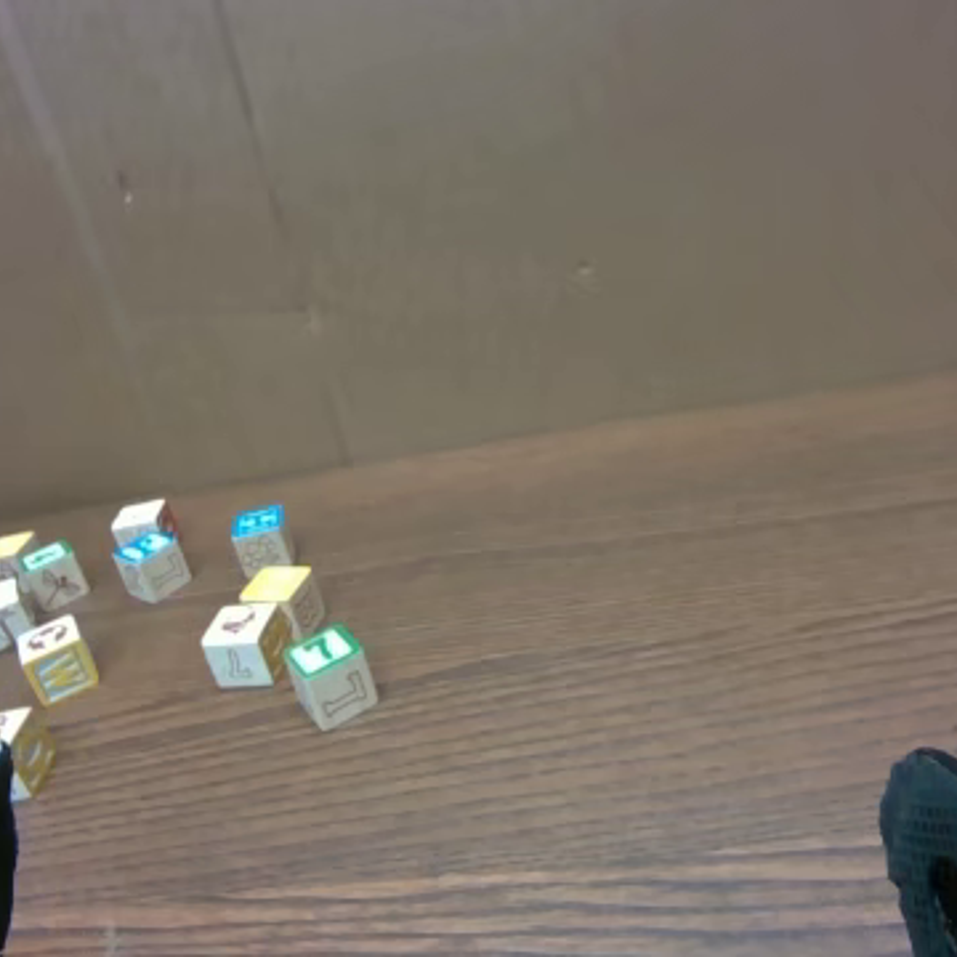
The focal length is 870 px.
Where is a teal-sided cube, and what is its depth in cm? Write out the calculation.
Location: (325, 660)
Endpoints: (311, 637), (351, 715)
Apparent size = √((351 - 311)² + (715 - 637)²) = 88 px
Actual size ≈ 4.0 cm
Depth = focal length × actual size / apparent size = 870 × 4.0 / 88 = 39.5 cm
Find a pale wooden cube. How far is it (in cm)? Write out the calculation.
Location: (248, 634)
Endpoints: (245, 604), (245, 687)
Apparent size = 687 - 604 = 83 px
Actual size ≈ 4.0 cm
Depth = focal length × actual size / apparent size = 870 × 4.0 / 83 = 41.9 cm
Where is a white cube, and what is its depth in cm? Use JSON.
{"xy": [147, 559], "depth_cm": 51.7}
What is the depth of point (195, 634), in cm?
48.5
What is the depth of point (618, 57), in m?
0.523
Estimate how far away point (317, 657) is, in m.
0.386
